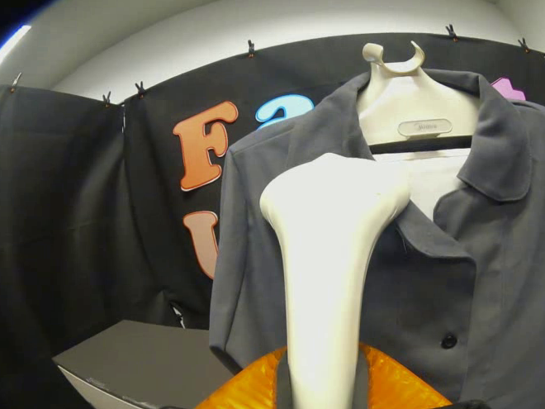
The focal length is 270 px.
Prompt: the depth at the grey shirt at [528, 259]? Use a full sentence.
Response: The camera is separated from the grey shirt at [528, 259] by 14.2 centimetres.

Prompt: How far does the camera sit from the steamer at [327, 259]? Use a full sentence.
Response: The steamer at [327, 259] lies at roughly 11.9 centimetres from the camera.

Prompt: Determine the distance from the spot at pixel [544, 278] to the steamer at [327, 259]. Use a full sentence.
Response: The spot at pixel [544, 278] and the steamer at [327, 259] are 22.1 centimetres apart.

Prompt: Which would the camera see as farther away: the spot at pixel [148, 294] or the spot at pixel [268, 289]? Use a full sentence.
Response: Of the spot at pixel [148, 294] and the spot at pixel [268, 289], the one sitting further away is the spot at pixel [148, 294].

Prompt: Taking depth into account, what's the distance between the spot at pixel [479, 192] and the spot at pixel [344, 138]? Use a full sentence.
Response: Going straight from the spot at pixel [479, 192] to the spot at pixel [344, 138] covers 12.6 centimetres.

